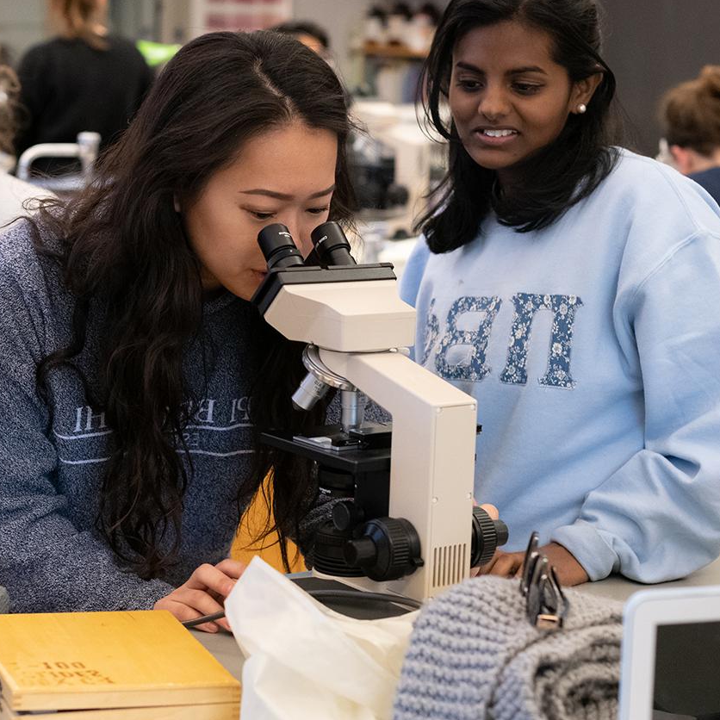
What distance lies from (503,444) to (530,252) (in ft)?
0.79

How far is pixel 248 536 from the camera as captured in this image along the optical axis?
1.54m

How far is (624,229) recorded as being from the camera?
4.67ft

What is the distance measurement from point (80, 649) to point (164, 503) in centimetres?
34

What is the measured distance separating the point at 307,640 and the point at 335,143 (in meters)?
0.59

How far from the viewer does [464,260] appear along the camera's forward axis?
1622mm

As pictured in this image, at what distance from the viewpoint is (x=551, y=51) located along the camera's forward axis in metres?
1.47

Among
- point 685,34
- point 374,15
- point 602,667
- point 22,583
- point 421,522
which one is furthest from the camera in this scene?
point 374,15

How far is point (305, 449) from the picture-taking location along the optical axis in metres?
1.12

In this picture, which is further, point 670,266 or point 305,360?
point 670,266

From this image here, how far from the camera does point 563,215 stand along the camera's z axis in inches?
58.8

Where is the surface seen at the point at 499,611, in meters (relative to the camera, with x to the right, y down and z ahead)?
(0.10, 0.19, 0.91)

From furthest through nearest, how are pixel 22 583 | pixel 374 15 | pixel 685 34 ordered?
pixel 374 15 → pixel 685 34 → pixel 22 583

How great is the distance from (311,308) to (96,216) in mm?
381

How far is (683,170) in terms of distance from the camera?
331cm

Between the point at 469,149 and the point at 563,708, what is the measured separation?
0.86m

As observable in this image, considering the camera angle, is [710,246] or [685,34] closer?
[710,246]

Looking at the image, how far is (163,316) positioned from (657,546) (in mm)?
592

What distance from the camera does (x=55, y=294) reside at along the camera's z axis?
1.31 meters

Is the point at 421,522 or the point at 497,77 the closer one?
the point at 421,522

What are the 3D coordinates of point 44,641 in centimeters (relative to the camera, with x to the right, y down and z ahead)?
(-27, 24, 106)

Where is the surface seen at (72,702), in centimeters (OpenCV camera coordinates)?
(-23, 27, 96)

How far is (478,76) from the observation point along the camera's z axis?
150cm
